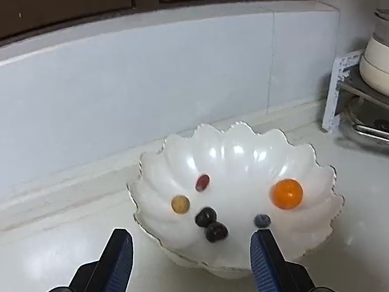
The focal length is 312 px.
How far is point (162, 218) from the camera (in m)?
0.411
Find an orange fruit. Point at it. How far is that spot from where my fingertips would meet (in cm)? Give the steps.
Where the fingertips would meet: pixel (190, 237), depth ≈ 13.1 cm
Orange fruit: pixel (287, 193), depth ≈ 41.7 cm
Ahead = object depth - fingertip depth = 41.7 - 13.1 = 28.6 cm
Right of the fingertips ≈ 13.4 cm
Down from the fingertips ≈ 1.7 cm
Straight-line distance = √(ahead² + right² + down²) = √(28.6² + 13.4² + 1.7²) = 31.6 cm
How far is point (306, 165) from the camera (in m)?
0.446
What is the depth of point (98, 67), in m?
0.387
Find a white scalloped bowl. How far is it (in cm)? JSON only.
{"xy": [236, 158], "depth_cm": 50.2}
